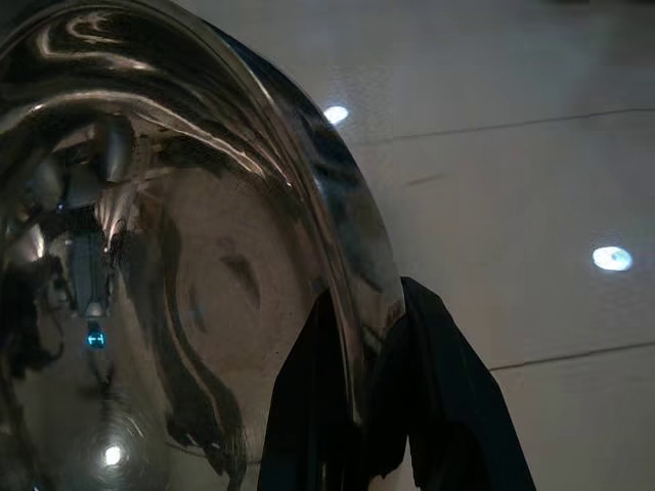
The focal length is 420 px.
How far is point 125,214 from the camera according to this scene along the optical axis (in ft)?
0.469

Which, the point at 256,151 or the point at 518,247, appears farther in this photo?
the point at 518,247

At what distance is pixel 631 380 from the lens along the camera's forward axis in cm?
79.5

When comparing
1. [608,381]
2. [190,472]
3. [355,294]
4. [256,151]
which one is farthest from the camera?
[608,381]

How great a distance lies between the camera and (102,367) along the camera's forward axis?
15.2cm

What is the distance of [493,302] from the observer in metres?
0.828

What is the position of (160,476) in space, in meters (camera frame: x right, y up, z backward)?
(-0.058, -0.081, -0.143)

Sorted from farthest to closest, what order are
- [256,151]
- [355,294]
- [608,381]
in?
1. [608,381]
2. [256,151]
3. [355,294]

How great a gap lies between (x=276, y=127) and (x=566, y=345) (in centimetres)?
90.0

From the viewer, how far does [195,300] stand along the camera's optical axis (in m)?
0.132

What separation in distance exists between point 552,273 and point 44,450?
90.0cm

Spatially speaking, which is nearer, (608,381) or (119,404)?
(119,404)

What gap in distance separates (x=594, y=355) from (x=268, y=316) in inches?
35.02

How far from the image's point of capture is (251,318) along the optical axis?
122 mm

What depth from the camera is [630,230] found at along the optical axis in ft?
2.932

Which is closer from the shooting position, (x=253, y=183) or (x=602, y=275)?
(x=253, y=183)

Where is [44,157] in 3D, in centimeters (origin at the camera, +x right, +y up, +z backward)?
(-9.8, 2.9, -14.3)

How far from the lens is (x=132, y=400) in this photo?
0.487 feet

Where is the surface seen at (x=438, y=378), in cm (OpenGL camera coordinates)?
(1.8, -2.3, -6.9)

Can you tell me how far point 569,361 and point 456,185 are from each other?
42.3cm

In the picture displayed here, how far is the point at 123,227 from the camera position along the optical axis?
5.68 inches

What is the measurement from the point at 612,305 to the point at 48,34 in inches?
38.78

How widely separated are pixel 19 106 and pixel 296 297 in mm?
119
